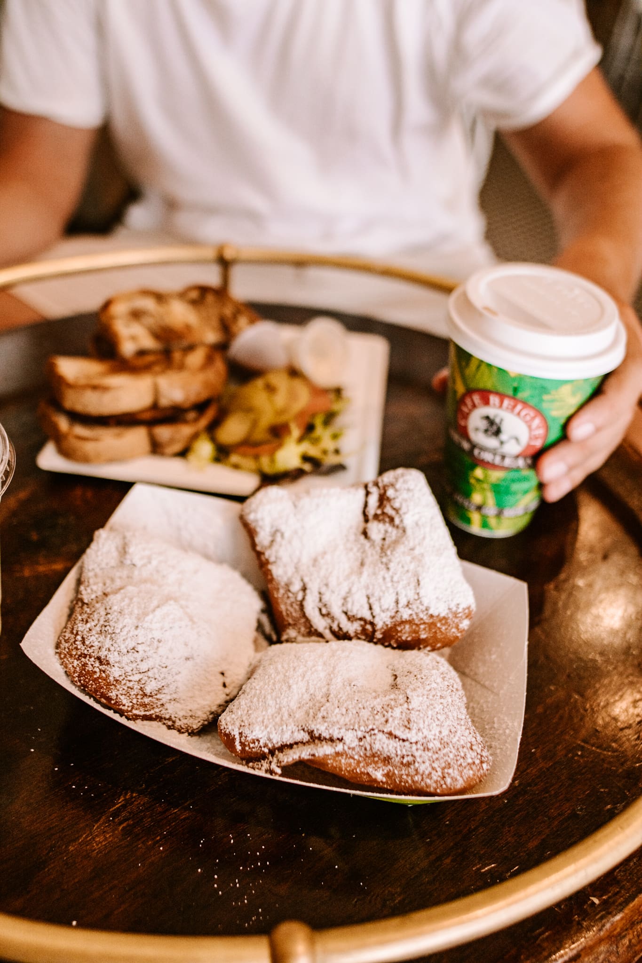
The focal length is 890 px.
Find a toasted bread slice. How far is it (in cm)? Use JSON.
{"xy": [138, 382], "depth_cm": 50.9}
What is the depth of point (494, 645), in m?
0.384
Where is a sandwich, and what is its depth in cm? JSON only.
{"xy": [143, 375], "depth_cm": 51.4}
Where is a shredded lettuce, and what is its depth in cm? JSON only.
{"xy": [290, 453], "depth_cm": 51.4}
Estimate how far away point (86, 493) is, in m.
0.483
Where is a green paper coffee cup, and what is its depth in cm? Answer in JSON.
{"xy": [519, 383], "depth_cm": 40.6}
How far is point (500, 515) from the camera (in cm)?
45.1
